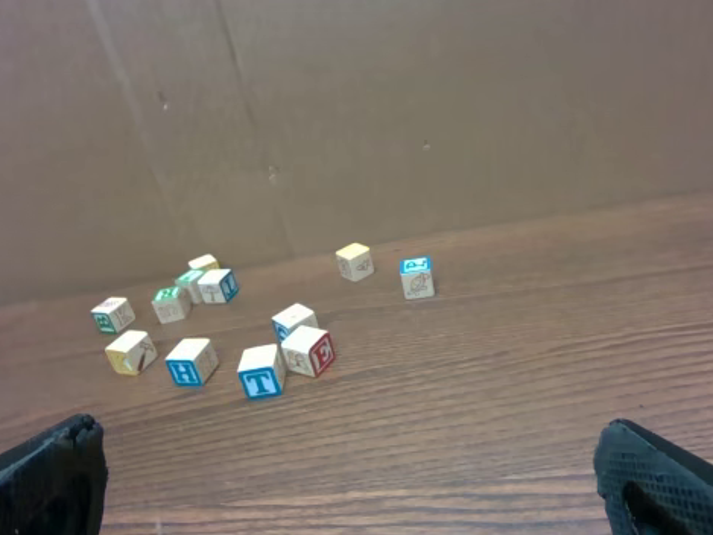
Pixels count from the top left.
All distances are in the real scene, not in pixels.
Euclidean distance point (x=192, y=84) to point (x=634, y=444):
592 mm
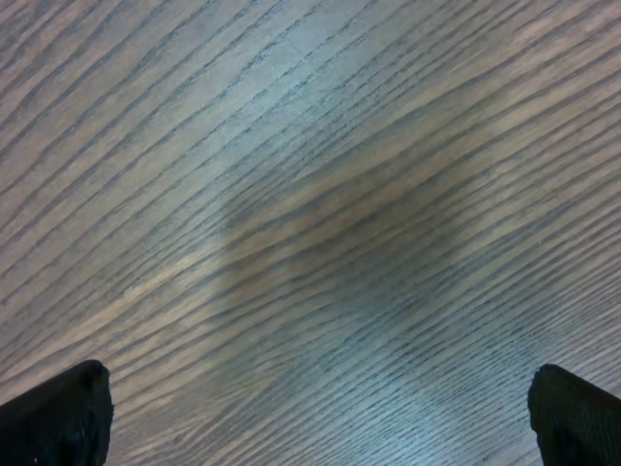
Euclidean distance point (x=361, y=193) to point (x=210, y=391):
119 mm
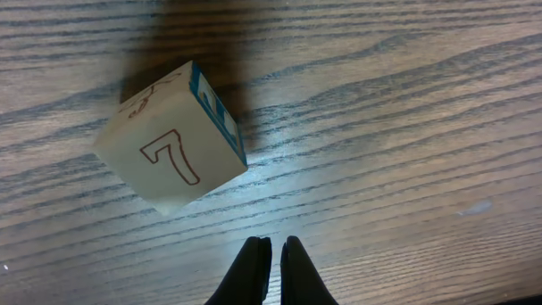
Euclidean distance point (x=323, y=59) to point (x=409, y=293):
174 mm
